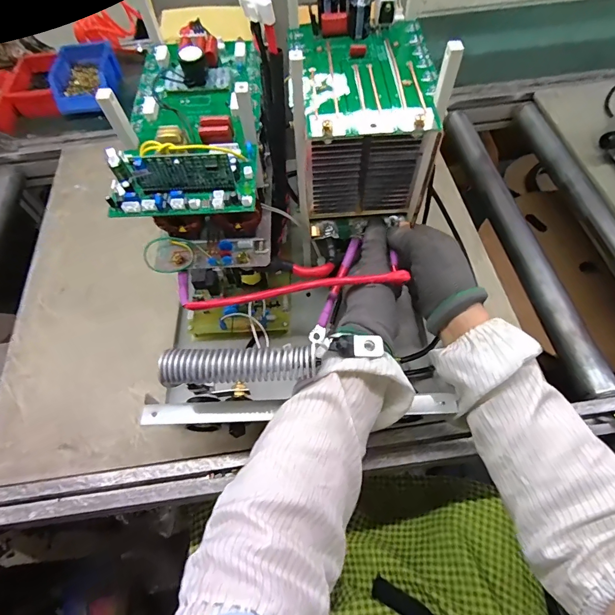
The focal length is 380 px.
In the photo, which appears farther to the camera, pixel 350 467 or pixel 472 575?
pixel 472 575

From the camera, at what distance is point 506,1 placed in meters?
0.986

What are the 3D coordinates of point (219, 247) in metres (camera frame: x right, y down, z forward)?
(-0.093, -0.063, 0.402)

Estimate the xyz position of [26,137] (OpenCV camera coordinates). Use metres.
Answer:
(-0.537, -0.324, 0.728)

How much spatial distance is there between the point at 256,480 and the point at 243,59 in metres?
0.399

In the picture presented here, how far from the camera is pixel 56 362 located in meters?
0.507

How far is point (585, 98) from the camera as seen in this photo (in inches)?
28.91

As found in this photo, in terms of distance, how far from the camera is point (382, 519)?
591 mm

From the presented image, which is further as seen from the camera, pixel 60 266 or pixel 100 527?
pixel 100 527

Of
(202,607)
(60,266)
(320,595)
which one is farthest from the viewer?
(60,266)

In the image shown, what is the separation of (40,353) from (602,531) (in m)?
0.631

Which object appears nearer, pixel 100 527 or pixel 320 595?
pixel 320 595

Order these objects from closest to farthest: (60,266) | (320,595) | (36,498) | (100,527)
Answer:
(320,595) < (36,498) < (60,266) < (100,527)

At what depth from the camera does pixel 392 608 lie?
0.467m

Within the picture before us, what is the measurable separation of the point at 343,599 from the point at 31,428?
0.443 m

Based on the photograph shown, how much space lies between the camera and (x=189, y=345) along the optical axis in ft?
1.633

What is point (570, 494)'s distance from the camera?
298 mm

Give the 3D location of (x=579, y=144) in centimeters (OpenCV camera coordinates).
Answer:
(47.8, -28.6, 67.2)

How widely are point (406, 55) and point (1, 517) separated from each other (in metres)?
0.648

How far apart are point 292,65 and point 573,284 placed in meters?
0.754

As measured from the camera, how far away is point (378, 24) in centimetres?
40.4

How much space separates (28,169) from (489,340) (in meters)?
0.865

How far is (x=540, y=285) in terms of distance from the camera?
22.14 inches
